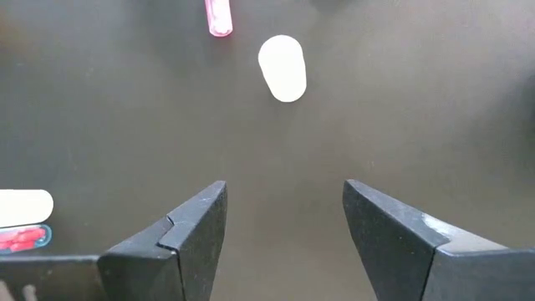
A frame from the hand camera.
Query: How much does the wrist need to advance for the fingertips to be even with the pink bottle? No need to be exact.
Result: 19 cm
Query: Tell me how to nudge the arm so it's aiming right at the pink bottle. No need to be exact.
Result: left 6 cm; up 8 cm
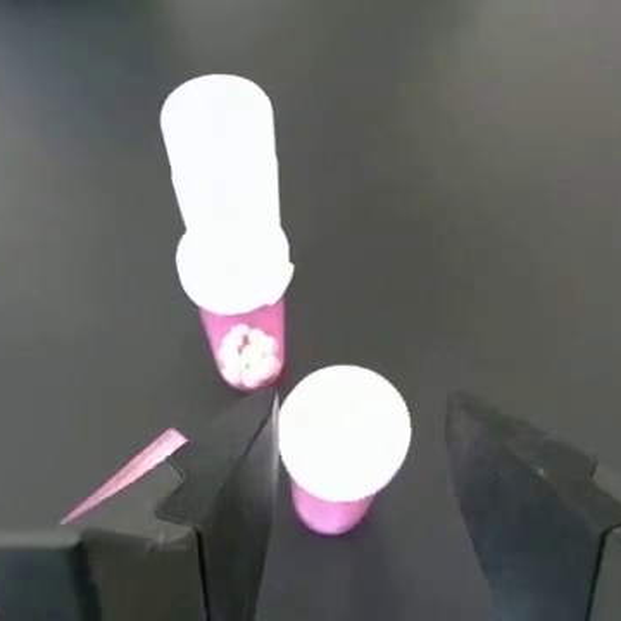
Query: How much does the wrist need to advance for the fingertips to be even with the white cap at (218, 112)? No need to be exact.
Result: 7 cm
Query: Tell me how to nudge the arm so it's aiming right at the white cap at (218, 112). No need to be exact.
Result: left 4 cm; up 6 cm
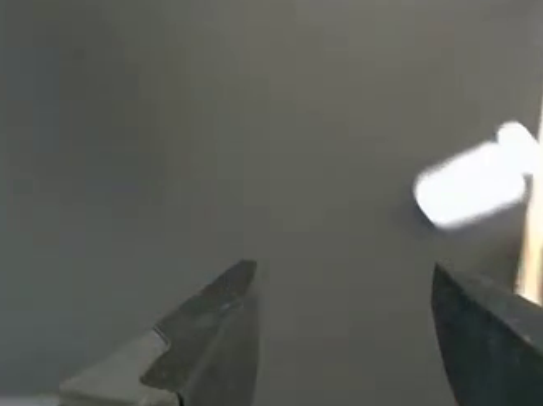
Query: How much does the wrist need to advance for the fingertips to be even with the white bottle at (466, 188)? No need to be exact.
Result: 21 cm
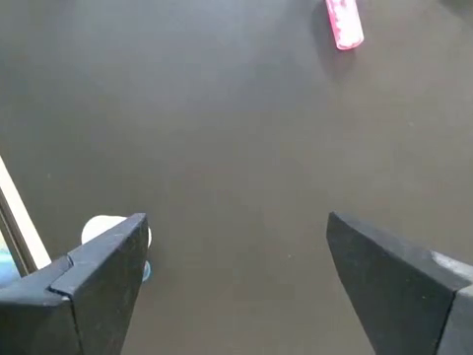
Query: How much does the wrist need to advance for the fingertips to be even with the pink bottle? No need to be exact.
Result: 20 cm
